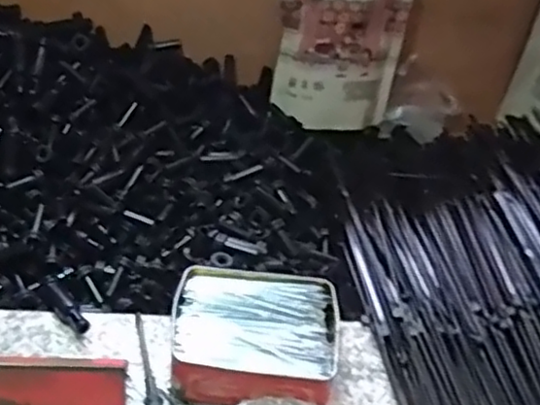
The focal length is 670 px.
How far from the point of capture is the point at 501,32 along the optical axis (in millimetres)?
844

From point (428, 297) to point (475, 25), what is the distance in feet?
1.229

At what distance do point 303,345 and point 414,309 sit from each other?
117mm

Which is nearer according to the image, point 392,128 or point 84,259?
point 84,259

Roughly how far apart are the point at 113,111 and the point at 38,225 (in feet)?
0.577

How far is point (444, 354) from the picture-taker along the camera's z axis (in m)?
0.564

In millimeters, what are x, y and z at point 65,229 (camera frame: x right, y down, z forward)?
(-193, 25, 611)

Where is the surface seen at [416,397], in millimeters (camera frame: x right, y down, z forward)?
(109, 151, 538)

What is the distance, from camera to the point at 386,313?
23.15 inches

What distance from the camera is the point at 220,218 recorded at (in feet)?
2.002

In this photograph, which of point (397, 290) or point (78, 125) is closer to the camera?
point (397, 290)

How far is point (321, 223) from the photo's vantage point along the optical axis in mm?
698

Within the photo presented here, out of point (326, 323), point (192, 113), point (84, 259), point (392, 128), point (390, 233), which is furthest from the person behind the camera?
point (392, 128)

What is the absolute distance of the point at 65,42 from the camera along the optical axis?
711 mm

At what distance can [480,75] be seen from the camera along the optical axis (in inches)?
34.02

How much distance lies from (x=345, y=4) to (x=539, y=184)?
0.259 meters

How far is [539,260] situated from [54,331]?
0.415 meters

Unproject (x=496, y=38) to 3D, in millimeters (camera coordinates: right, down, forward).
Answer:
(245, -182, 847)

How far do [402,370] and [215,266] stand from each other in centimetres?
16.8

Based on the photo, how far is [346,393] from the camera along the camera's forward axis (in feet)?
1.749

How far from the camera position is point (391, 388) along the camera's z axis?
543 millimetres

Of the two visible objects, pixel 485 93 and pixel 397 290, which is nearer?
pixel 397 290

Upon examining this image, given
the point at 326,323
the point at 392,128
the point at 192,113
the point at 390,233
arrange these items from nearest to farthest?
the point at 326,323, the point at 390,233, the point at 192,113, the point at 392,128
